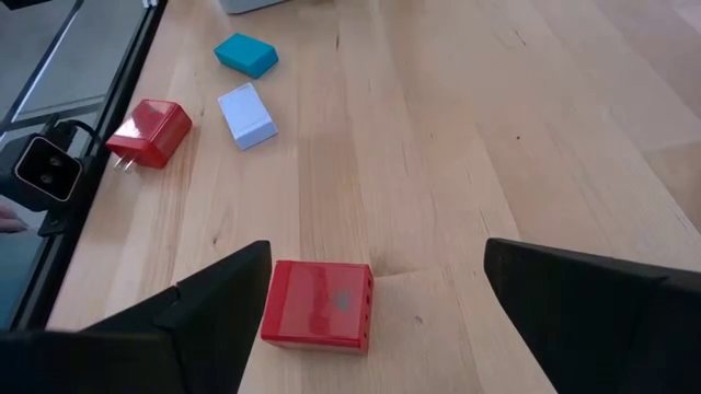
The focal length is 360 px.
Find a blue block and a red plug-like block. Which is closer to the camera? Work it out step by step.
Blue block: pixel (249, 55), depth: about 35.6 cm
Red plug-like block: pixel (320, 294), depth: about 19.4 cm
Comparison: 19.4 < 35.6
Closer to the camera: red plug-like block
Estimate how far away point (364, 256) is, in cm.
23.2
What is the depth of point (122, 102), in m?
0.380
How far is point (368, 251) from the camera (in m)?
0.233
